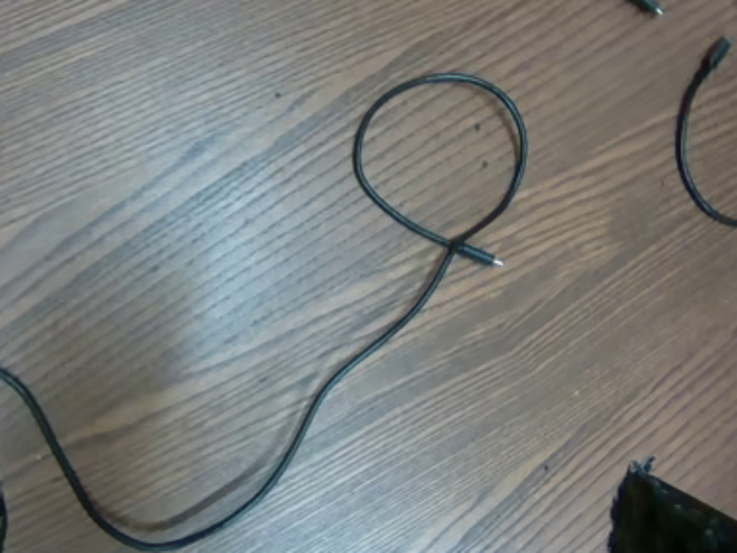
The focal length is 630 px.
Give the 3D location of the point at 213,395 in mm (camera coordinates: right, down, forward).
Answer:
(-94, 72, 373)

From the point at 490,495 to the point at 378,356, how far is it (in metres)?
0.122

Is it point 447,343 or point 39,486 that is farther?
point 447,343

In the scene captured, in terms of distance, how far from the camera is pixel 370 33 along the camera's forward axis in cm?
41.3

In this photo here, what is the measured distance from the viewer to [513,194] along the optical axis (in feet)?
1.438

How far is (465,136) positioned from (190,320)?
0.217 meters

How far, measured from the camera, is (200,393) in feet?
1.217

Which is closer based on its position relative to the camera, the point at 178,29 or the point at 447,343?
the point at 178,29

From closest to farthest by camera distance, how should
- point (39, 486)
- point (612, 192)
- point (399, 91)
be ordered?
point (39, 486), point (399, 91), point (612, 192)

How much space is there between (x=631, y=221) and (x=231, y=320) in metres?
0.292

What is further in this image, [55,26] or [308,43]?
[308,43]

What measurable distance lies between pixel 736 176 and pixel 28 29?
1.641 feet

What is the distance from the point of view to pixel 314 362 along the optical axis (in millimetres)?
392

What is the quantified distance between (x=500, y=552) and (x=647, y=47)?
37.3 centimetres

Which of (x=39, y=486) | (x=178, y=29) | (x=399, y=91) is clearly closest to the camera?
(x=39, y=486)

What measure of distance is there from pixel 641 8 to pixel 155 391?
43.4 centimetres

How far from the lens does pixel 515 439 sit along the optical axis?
43.1 cm

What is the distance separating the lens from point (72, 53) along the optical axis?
0.358 metres

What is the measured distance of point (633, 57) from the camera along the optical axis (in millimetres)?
472

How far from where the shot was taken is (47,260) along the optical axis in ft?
1.145

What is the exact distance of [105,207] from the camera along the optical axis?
0.360m

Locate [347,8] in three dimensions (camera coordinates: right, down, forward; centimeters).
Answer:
(-1.5, -17.5, 40.9)

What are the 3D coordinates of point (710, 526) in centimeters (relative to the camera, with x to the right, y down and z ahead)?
(4.1, 3.0, 7.8)
